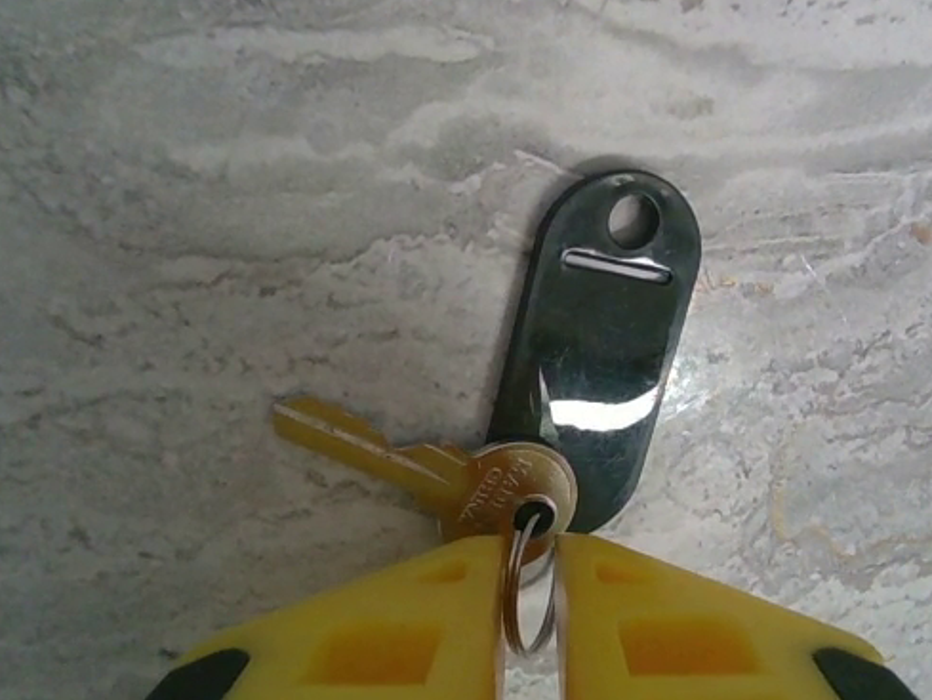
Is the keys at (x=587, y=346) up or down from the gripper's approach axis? up
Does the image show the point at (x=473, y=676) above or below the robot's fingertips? below
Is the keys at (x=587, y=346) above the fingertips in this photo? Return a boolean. true
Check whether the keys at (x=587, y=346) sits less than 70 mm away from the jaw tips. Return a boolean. true
